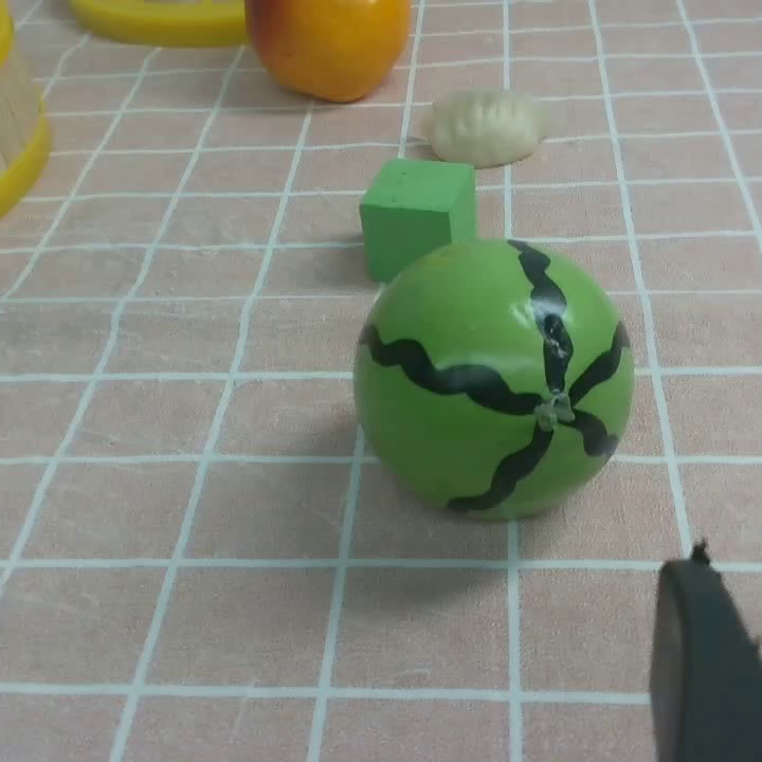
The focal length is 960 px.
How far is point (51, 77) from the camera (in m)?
0.521
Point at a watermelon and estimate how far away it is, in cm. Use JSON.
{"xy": [492, 380], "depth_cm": 22.7}
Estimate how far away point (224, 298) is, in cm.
36.1
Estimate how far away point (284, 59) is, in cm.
45.6
